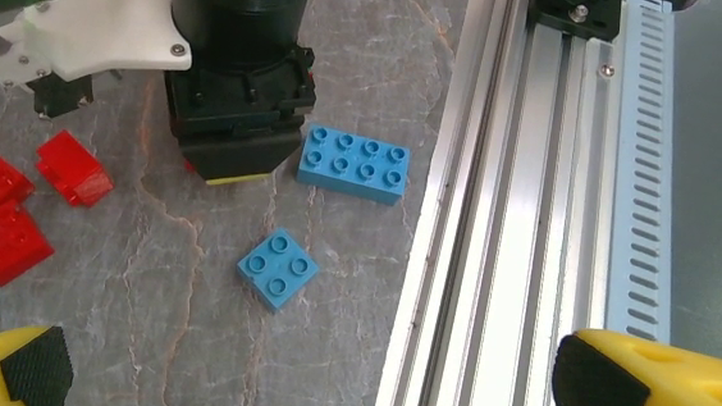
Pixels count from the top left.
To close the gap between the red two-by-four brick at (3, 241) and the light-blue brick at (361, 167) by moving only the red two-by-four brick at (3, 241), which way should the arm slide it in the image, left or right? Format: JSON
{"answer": "right"}
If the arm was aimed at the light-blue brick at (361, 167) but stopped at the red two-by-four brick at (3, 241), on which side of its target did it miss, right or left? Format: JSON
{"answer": "left"}
